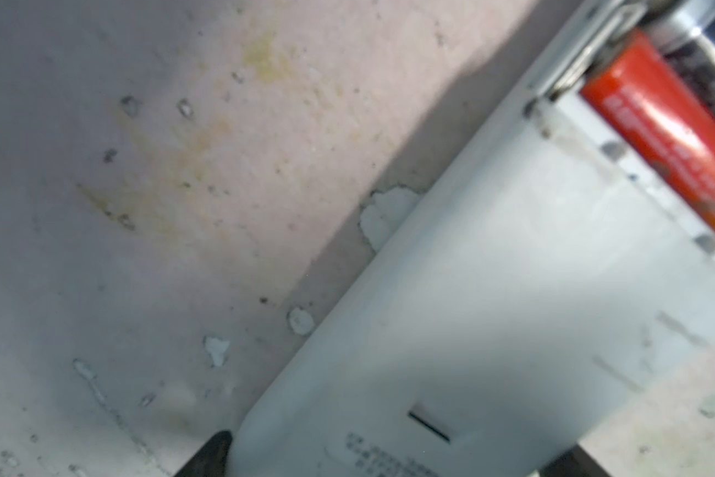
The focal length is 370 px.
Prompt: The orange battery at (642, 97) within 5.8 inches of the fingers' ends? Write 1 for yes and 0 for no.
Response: 1

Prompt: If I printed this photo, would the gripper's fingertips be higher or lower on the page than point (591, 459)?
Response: higher

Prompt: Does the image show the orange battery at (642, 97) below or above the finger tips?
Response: above

